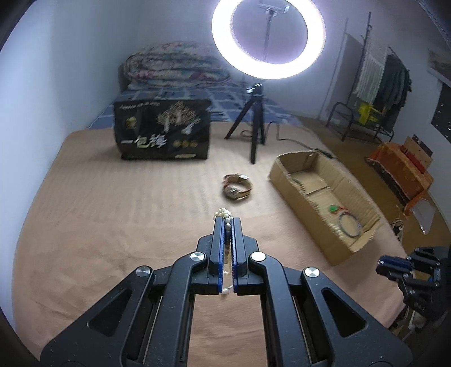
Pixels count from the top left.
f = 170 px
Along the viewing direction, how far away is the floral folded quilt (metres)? 0.879
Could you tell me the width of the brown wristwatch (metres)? 0.062
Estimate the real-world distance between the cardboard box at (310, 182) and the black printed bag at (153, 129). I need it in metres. 0.401
